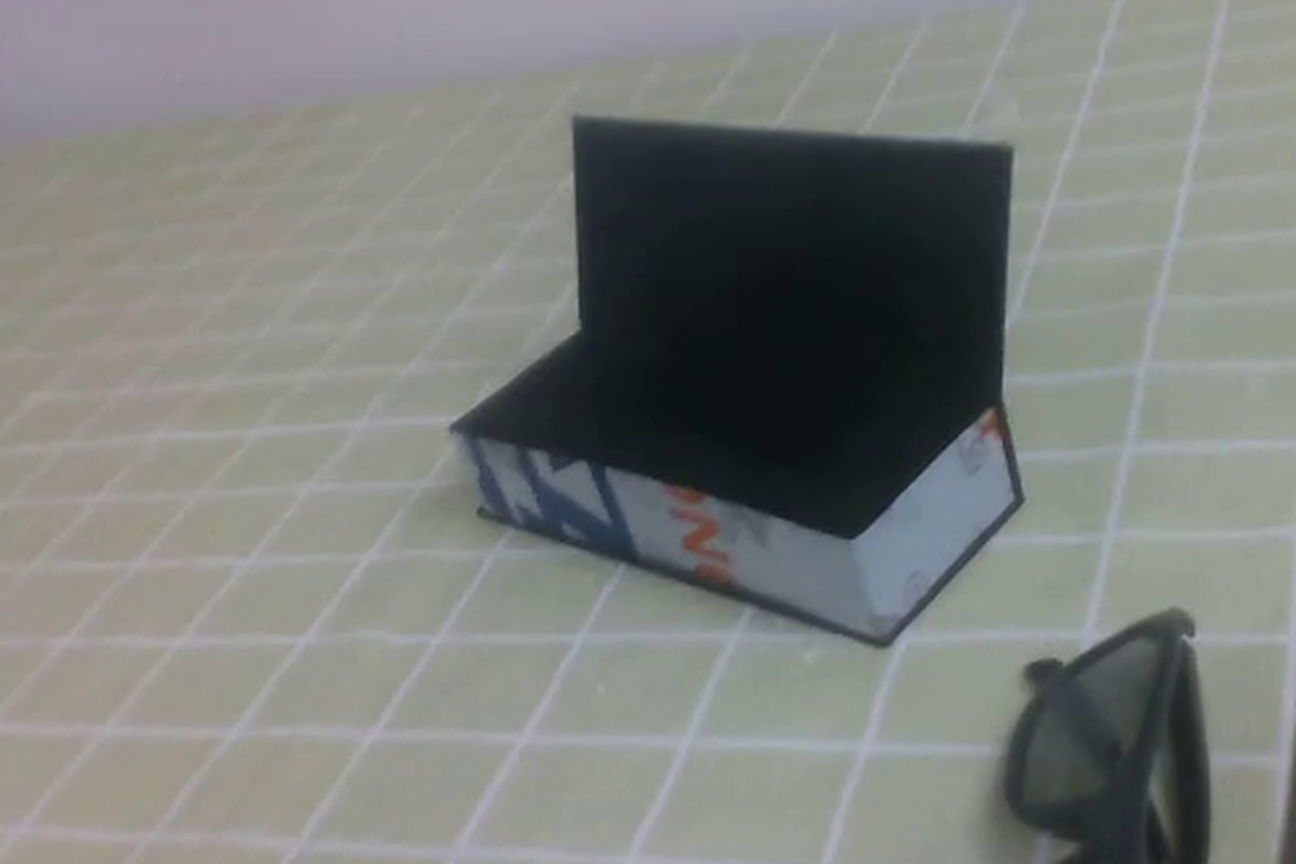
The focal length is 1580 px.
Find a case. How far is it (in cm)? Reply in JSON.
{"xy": [760, 394], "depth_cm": 46.9}
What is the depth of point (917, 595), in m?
0.432
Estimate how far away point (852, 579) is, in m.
0.415
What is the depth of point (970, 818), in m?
0.369
